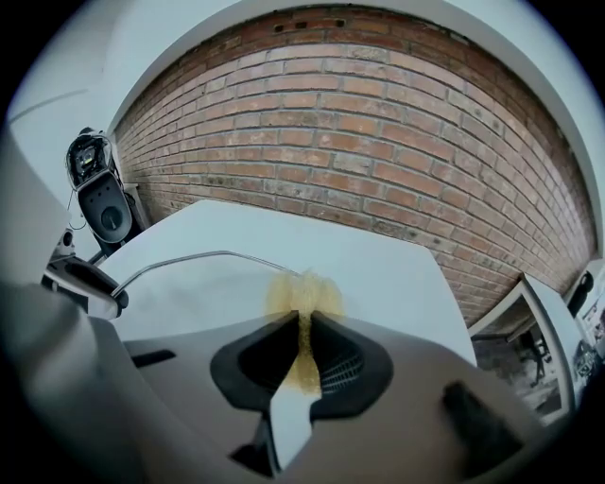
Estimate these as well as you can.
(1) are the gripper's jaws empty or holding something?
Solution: holding something
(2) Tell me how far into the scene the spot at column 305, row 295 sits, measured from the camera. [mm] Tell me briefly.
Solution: Roughly 116 mm.
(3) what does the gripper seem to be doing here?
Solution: it seems to be holding a soft-looking item over a white table.
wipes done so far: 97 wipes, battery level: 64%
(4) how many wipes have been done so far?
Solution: 97 wipes have been done so far.
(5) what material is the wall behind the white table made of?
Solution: brick
